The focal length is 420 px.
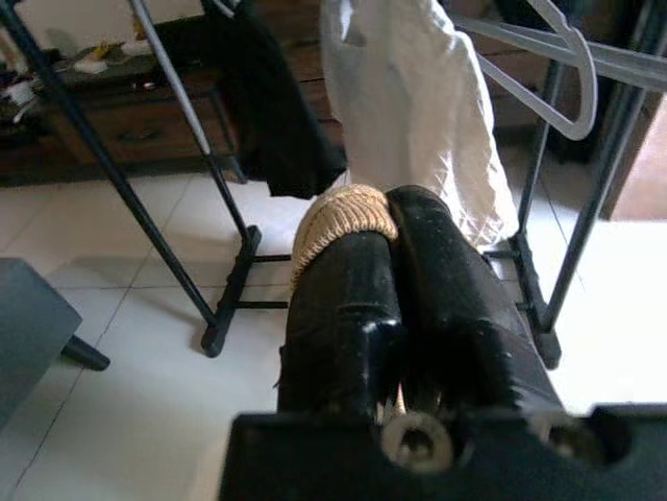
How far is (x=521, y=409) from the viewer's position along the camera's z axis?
0.211ft

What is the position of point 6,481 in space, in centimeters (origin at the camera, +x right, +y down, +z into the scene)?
(-64.3, 46.7, 82.3)

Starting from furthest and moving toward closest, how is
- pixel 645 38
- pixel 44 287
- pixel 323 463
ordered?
pixel 44 287, pixel 645 38, pixel 323 463

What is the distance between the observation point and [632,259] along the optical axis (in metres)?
0.933

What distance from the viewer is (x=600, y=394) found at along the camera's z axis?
0.737 m

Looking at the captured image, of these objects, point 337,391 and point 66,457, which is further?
point 66,457

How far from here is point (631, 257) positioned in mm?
938

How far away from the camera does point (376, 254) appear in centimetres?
6.8

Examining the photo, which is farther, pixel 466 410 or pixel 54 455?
pixel 54 455

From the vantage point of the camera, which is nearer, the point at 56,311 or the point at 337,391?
the point at 337,391

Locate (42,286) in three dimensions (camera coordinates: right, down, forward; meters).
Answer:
(-0.545, 0.078, 0.777)

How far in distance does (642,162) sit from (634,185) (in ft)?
0.197

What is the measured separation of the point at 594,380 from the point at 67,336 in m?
1.013

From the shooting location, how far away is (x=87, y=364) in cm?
91.0

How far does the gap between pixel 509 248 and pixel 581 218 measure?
0.370 meters

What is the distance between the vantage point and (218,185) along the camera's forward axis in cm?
95.1

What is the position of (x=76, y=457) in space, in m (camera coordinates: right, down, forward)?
(-0.507, 0.421, 0.820)

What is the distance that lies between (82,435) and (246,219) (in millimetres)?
693

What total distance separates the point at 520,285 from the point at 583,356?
196 millimetres

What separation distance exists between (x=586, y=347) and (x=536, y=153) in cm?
39.6

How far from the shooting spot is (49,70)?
1.839 ft

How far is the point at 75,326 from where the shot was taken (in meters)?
0.839

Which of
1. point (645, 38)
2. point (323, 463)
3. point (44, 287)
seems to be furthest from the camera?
point (44, 287)
